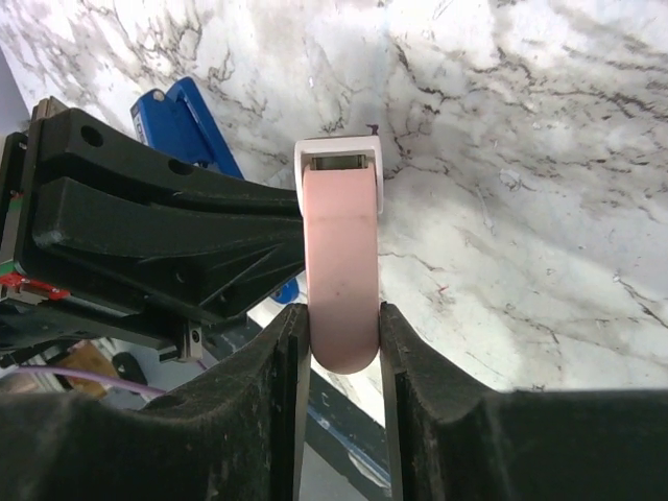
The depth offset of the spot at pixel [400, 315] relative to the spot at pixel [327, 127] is -8cm.
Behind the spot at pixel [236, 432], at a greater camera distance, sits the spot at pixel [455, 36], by 9cm.
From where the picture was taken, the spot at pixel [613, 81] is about 12cm away.
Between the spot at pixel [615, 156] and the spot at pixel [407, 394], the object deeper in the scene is the spot at pixel [615, 156].
